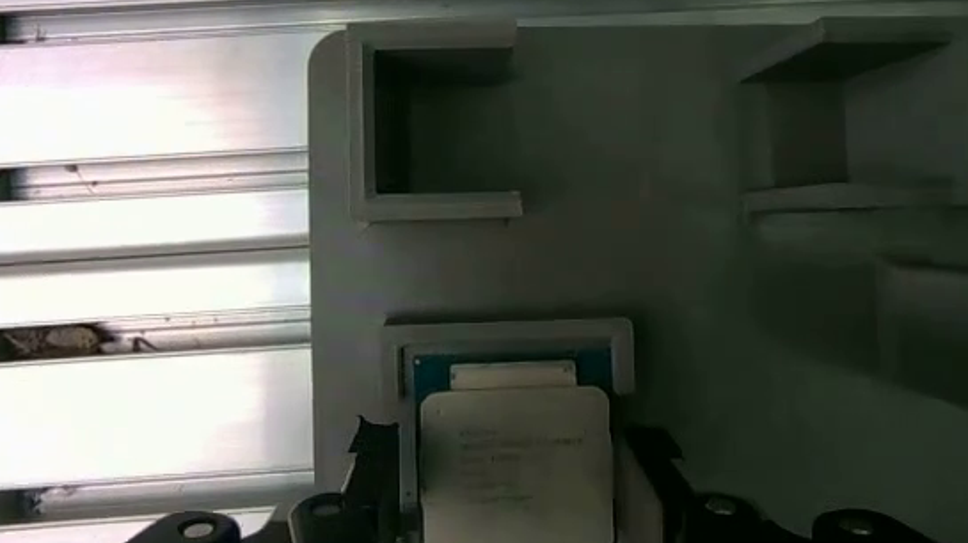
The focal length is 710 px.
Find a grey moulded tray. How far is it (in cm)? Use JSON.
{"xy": [862, 109], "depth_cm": 16.9}
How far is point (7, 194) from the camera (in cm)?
17.8
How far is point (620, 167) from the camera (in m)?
0.17
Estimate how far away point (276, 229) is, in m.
0.18
